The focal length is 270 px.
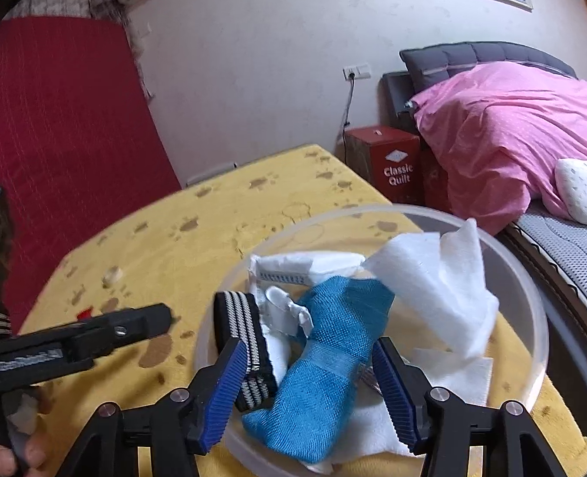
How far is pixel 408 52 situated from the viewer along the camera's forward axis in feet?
3.916

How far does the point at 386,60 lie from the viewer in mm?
1411

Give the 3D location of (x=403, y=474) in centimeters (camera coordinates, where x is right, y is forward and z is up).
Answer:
(5.3, 8.4, -11.3)

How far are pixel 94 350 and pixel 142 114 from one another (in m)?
1.864

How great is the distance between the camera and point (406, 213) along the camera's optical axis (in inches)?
8.86

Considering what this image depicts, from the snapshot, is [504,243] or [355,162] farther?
[355,162]

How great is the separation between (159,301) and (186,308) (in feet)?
0.172

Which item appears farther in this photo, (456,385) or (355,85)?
(355,85)

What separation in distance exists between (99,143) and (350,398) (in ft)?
4.851

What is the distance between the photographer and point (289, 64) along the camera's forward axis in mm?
1473

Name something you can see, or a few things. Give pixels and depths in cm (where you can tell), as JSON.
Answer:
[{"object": "blue sock", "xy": [331, 358], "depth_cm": 12.0}, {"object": "clear plastic bowl", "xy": [526, 280]}, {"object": "black-and-white striped band", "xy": [240, 314]}, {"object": "red box", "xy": [391, 171], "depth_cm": 127.6}, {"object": "white packet", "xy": [291, 266], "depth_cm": 16.2}]

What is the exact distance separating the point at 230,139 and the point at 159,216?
1.400 metres

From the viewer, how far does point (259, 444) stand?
98 millimetres

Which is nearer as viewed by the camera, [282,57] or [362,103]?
[282,57]

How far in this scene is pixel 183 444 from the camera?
5.0 centimetres

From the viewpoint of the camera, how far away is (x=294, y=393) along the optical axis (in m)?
0.106

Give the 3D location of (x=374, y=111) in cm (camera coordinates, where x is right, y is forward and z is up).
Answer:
(52.0, 159.9, 86.9)

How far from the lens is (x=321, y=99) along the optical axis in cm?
158.8
